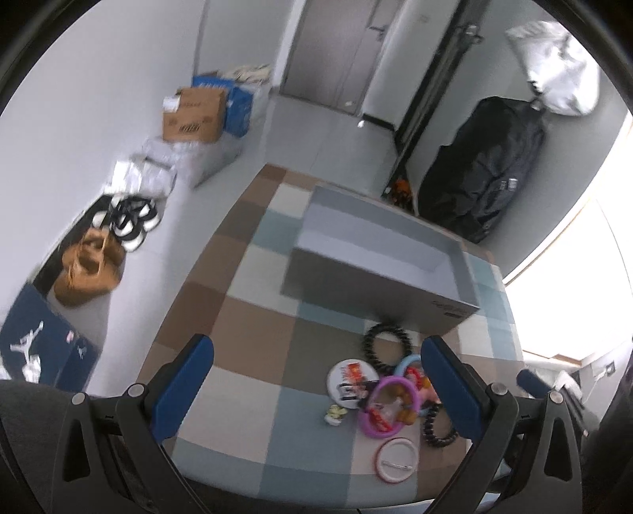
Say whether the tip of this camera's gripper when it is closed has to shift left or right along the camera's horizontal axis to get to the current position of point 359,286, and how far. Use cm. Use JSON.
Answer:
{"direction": "right", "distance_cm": 3.4}

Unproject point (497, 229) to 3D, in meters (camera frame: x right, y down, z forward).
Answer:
(0.462, -0.104, 0.489)

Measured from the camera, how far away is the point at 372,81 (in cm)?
175.0

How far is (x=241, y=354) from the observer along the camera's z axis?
173 millimetres

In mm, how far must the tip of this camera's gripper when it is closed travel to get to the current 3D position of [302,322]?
77

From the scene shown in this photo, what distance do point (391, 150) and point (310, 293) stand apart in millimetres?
1927

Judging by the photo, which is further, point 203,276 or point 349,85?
point 349,85

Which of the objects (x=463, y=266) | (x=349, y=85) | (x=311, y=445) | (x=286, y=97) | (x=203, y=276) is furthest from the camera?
(x=286, y=97)

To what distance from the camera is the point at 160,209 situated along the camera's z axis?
2.496 feet

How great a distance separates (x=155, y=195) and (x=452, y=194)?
0.981 meters

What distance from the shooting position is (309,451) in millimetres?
140

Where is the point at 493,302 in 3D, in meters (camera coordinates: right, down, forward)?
(0.268, 0.050, 0.296)

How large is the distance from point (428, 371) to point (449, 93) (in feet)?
4.681

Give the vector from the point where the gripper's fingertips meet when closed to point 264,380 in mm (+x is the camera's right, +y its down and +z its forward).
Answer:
(-38, 47, 35)

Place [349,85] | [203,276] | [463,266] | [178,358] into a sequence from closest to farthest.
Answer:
1. [178,358]
2. [203,276]
3. [463,266]
4. [349,85]

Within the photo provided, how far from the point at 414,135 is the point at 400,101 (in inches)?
58.09

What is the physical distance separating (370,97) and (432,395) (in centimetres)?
250.9

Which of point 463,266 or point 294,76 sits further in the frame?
point 294,76

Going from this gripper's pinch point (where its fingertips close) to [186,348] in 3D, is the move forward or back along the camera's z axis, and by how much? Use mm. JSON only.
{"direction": "back", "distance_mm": 44}

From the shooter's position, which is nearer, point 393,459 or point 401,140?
point 393,459

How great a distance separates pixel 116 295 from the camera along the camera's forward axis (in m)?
0.535

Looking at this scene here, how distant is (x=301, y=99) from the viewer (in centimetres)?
204.0

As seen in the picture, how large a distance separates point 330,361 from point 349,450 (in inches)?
3.01

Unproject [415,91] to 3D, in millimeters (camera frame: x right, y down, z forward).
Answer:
(945, -1690, 1708)

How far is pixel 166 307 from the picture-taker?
1.889ft

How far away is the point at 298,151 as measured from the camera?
1.273 m

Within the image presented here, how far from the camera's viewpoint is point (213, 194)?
0.880m
